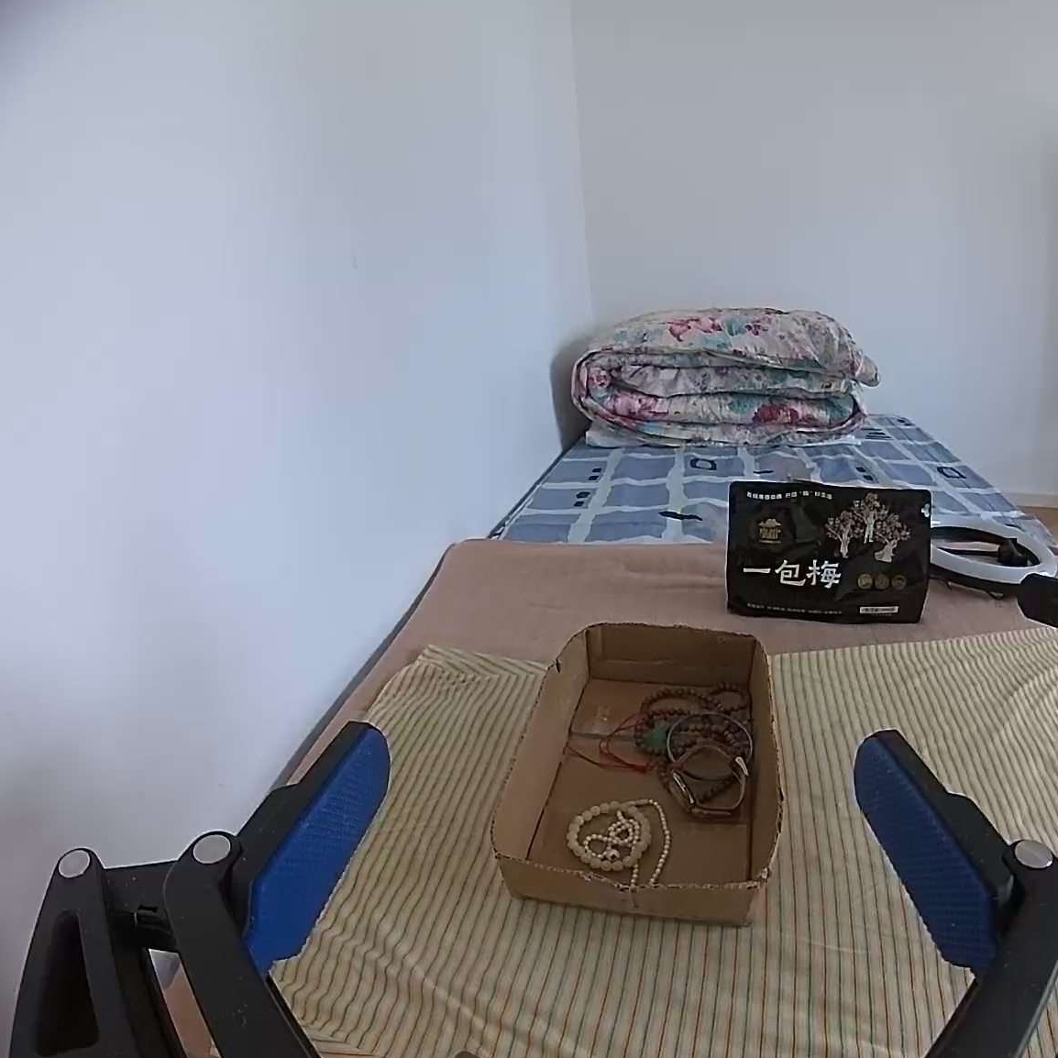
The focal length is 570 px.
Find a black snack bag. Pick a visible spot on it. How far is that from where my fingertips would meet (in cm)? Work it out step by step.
Where the fingertips would meet: pixel (613, 717), depth ≈ 13.1 cm
Black snack bag: pixel (830, 560), depth ≈ 59.7 cm
Forward = object depth − fingertip depth = 59.7 − 13.1 = 46.6 cm
Right of the fingertips ≈ 23.9 cm
Down from the fingertips ≈ -4.5 cm
Straight-line distance = √(forward² + right² + down²) = √(46.6² + 23.9² + (-4.5)²) = 52.6 cm
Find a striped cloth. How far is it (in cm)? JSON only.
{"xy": [889, 909], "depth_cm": 29.1}
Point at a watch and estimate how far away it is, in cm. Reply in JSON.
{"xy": [710, 785], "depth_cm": 40.9}
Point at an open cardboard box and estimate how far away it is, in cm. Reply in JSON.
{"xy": [523, 780], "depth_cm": 37.3}
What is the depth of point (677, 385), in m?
1.298
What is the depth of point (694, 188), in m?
1.450
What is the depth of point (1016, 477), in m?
1.687
